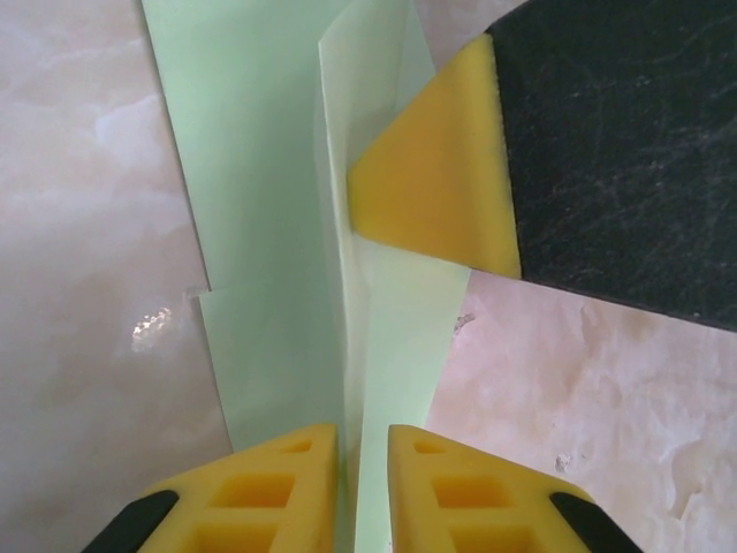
The forward offset of the paper @ <265, 173> from the gripper's fingertips along the gripper's axis is 0.047 meters.
The sideways and vertical offset from the gripper's axis to the paper @ <265, 173> is 0.026 meters left and 0.046 meters up.
